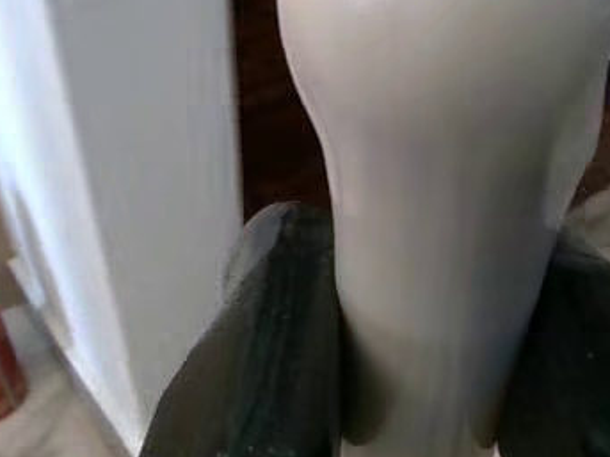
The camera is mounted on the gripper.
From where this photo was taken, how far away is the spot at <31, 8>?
From where the picture was taken, the spot at <31, 8> is about 56.9 centimetres away.
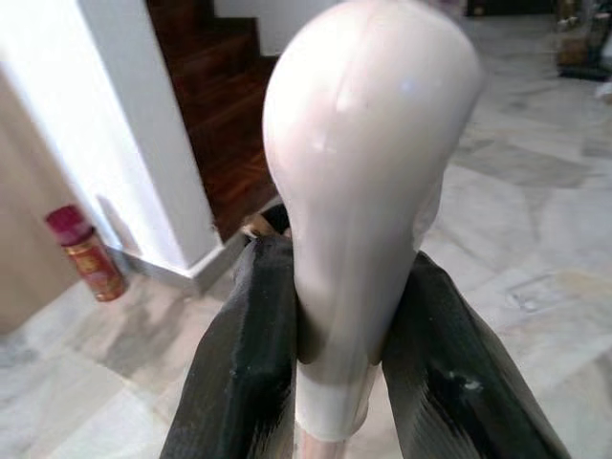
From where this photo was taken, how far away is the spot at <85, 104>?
From where the picture was taken, the spot at <85, 104> is about 91.6 centimetres away.
